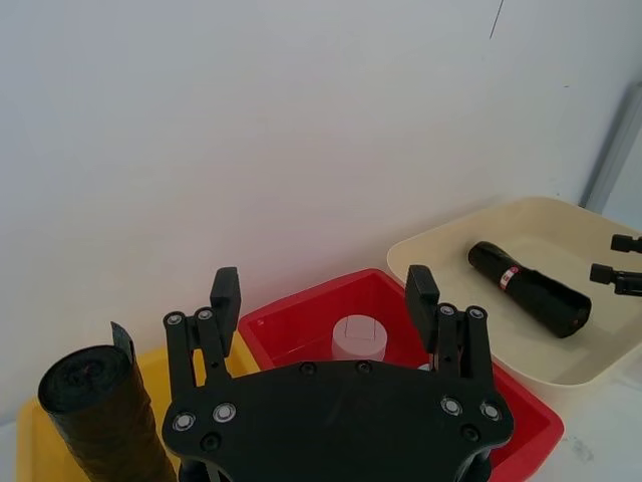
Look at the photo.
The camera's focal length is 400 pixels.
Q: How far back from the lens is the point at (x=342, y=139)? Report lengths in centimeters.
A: 43.2 cm.
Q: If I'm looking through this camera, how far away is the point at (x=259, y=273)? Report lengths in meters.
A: 0.460 m.
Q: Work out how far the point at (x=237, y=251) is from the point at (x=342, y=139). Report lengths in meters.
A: 0.168 m.
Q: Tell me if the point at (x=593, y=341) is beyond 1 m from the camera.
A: No.
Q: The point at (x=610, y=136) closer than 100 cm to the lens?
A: Yes.
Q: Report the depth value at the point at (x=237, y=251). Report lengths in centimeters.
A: 42.9 cm.
